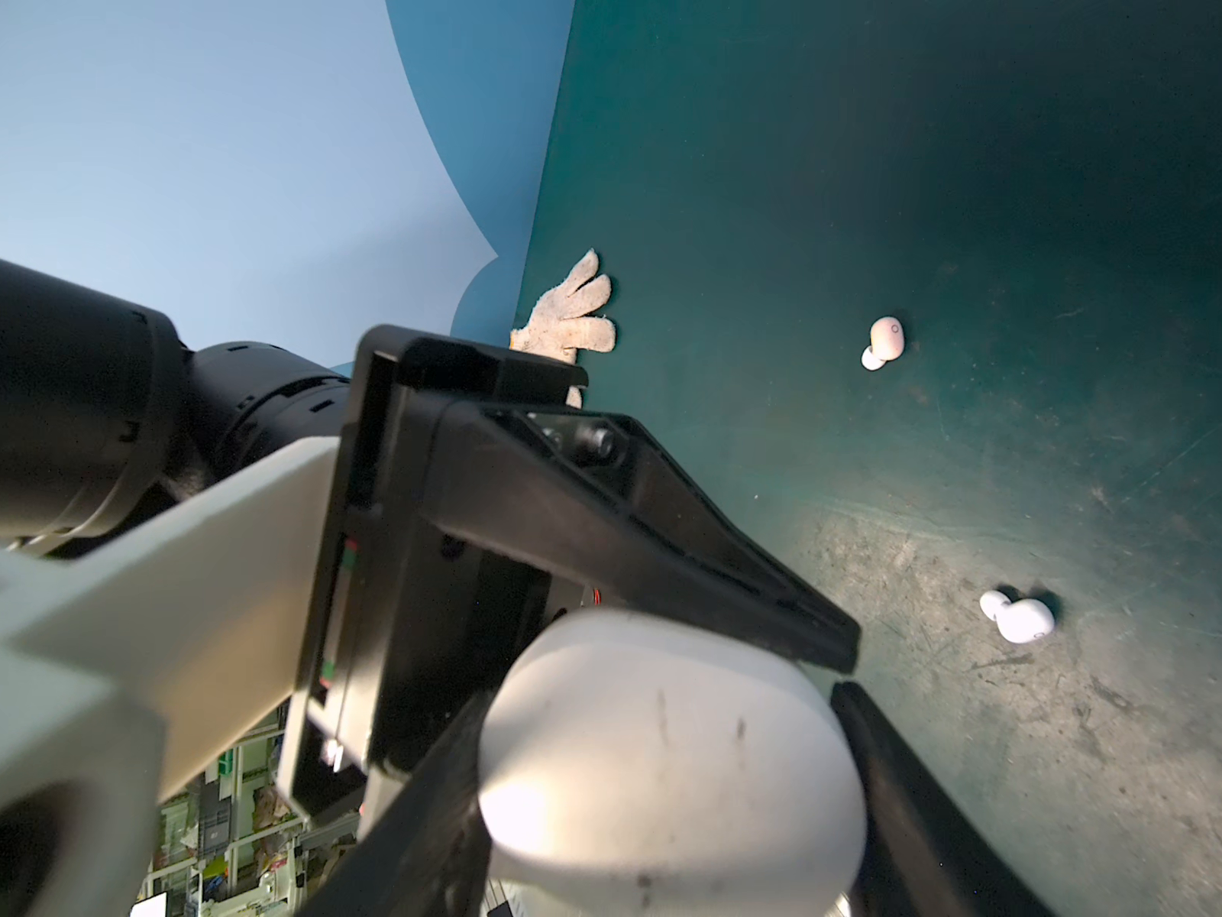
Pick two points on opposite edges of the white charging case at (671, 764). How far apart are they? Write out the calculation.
Actual size ≈ 5.3 cm
Opposite edges: (478, 764), (854, 764)
Size in the image = 854 − 478 = 376 px
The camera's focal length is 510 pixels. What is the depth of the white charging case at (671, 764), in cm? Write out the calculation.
Distance from the camera = focal length × actual size ÷ size in the image = 510 × 5.3 ÷ 376 = 7.2 cm
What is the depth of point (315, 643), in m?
0.100
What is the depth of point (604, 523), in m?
0.088
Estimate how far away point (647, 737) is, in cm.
7.0
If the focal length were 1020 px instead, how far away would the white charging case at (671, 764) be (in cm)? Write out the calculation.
Distance from the camera = focal length × actual size ÷ size in the image = 1020 × 5.3 ÷ 376 = 14.4 cm
